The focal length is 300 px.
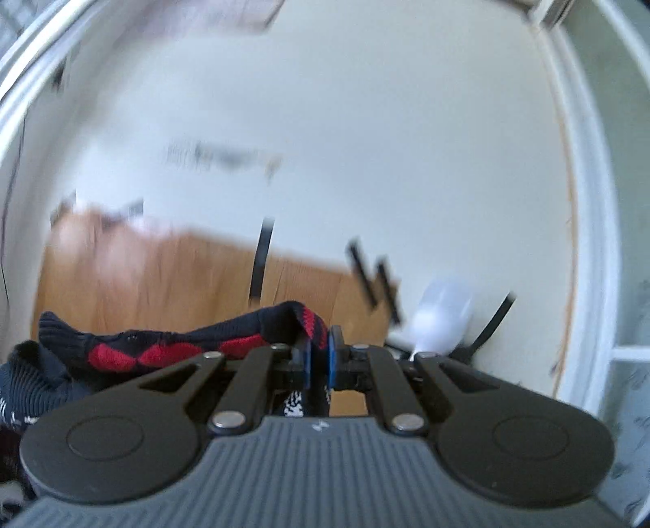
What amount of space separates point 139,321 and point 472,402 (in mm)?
504

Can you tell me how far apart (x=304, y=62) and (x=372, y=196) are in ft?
1.031

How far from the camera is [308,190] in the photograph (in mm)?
429

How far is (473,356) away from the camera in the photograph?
36.6cm

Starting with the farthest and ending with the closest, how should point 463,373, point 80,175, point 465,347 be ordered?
point 80,175
point 465,347
point 463,373

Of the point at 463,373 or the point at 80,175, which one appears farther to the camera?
the point at 80,175

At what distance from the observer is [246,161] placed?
0.448 meters

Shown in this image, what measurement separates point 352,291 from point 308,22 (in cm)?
57.7

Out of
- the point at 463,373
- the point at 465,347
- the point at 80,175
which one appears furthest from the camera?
the point at 80,175

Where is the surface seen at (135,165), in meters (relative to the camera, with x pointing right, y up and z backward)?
(-0.381, 0.216, -0.477)

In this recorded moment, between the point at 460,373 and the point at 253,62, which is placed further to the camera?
the point at 253,62

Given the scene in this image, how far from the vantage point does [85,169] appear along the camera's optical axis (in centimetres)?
50.2

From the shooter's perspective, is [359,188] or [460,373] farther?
[359,188]

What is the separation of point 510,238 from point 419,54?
15.20 inches

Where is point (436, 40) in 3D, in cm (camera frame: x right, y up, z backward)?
(21.9, 47.9, -44.7)

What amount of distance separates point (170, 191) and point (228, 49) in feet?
1.146

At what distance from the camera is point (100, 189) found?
0.483 meters

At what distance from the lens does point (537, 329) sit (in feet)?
1.184

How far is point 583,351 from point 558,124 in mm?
418

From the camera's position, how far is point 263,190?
43.6 centimetres

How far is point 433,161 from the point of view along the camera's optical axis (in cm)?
41.8

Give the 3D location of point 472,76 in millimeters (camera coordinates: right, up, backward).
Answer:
(272, 376, -433)

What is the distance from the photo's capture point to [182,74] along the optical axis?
497 mm
